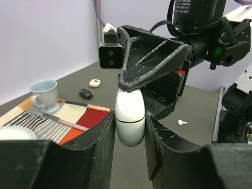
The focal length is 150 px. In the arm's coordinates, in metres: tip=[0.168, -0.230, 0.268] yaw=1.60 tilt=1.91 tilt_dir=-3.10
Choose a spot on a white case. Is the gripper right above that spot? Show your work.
White case: at (130, 118)
Spot straight below the gripper: (129, 114)
Error right in the image ≈ 0.001 m
Error up in the image ≈ -0.032 m
Image right, in the arm's axes = (cos(yaw), sin(yaw)) = (cos(1.60), sin(1.60)) = (-0.029, 1.000)
Image up, in the arm's axes = (-sin(yaw), cos(yaw)) = (-1.000, -0.029)
Move = error right × image right + error up × image up = 0.001 × (-0.029, 1.000) + (-0.032) × (-1.000, -0.029) = (0.032, 0.002) m
Target = tip + move = (0.168, -0.230) + (0.032, 0.002) = (0.200, -0.228) m
Distance to move = √(0.032² + 0.002²) = 0.032 m
Lined up (within 0.02 m)? 0.032 ≥ 0.02, so no
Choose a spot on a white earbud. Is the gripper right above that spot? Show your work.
White earbud: at (181, 122)
Spot straight below the gripper: (129, 114)
Error right in the image ≈ 0.174 m
Error up in the image ≈ 0.279 m (as if seen from straight overhead; perspective puts the point's pixel below the landing spot)
Image right, in the arm's axes = (cos(yaw), sin(yaw)) = (cos(1.60), sin(1.60)) = (-0.029, 1.000)
Image up, in the arm's axes = (-sin(yaw), cos(yaw)) = (-1.000, -0.029)
Move = error right × image right + error up × image up = 0.174 × (-0.029, 1.000) + 0.279 × (-1.000, -0.029) = (-0.284, 0.166) m
Target = tip + move = (0.168, -0.230) + (-0.284, 0.166) = (-0.116, -0.064) m
Distance to move = √((-0.284)² + 0.166²) = 0.329 m
Lined up (within 0.02 m)? 0.329 ≥ 0.02, so no
